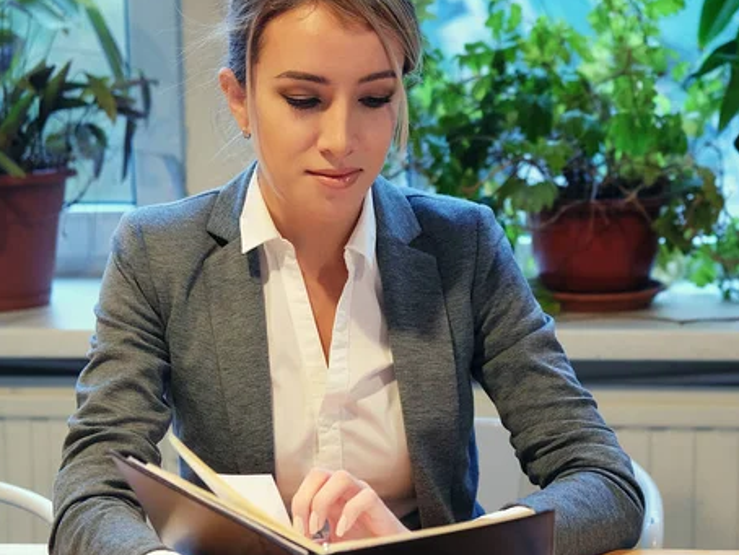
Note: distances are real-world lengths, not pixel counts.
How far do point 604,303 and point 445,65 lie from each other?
56 centimetres

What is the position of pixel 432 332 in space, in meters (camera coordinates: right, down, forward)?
(0.07, 0.07, 1.55)

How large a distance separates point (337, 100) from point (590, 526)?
51 cm

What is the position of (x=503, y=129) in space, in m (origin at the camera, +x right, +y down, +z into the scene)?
(0.23, -0.26, 2.27)

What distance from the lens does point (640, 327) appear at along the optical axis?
226cm

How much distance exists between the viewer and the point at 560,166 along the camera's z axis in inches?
87.4

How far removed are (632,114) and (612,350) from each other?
1.32 ft

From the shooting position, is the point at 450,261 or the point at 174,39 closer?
the point at 450,261

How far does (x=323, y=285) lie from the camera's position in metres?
1.60

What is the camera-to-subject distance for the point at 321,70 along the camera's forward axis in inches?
54.6

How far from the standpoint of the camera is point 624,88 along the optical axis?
2.29 metres

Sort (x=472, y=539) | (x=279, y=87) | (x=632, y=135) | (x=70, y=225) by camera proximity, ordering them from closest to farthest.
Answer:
1. (x=472, y=539)
2. (x=279, y=87)
3. (x=632, y=135)
4. (x=70, y=225)

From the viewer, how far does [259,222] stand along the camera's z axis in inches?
60.5

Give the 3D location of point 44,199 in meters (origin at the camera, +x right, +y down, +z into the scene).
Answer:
(-0.58, -0.14, 2.34)

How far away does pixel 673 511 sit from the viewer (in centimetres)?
226

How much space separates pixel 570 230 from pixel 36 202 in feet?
3.11

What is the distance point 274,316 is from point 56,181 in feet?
3.08

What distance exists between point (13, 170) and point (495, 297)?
3.36ft

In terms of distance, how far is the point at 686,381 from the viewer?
7.81 feet

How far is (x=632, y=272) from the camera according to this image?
236cm

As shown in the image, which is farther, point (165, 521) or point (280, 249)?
point (280, 249)

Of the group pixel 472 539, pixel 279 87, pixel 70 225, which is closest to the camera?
pixel 472 539
